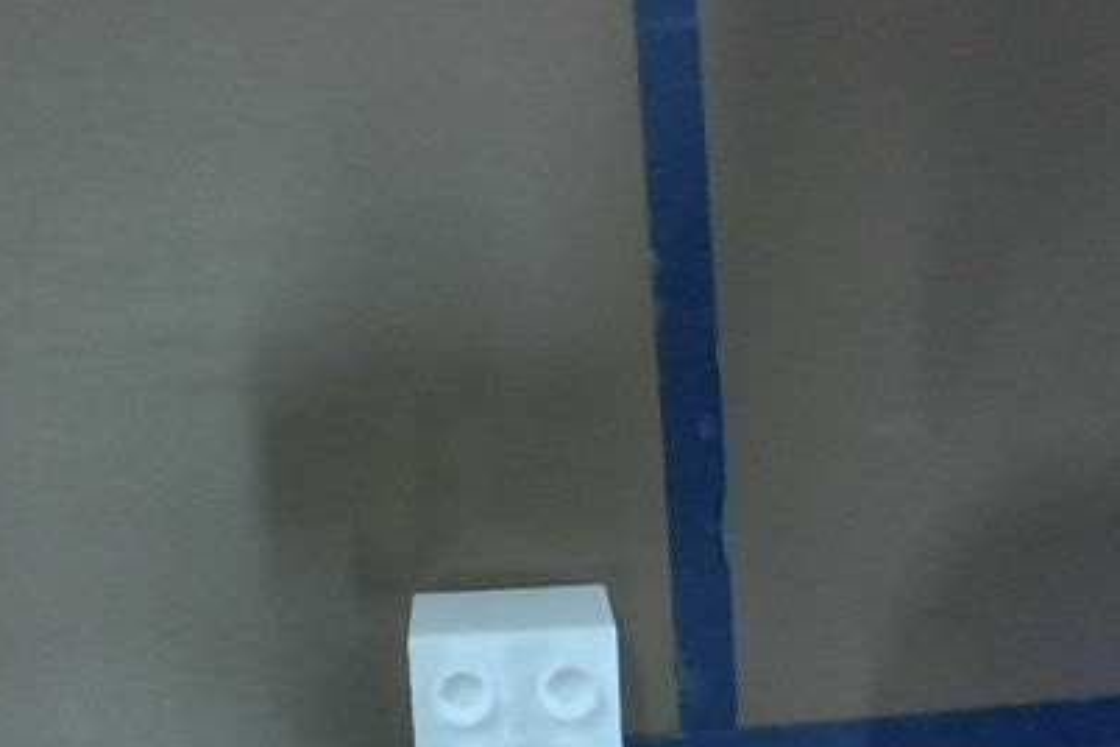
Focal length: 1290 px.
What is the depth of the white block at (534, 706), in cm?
20.0
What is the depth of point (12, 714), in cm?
21.7
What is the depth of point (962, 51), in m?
0.198
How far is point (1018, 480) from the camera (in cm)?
20.9
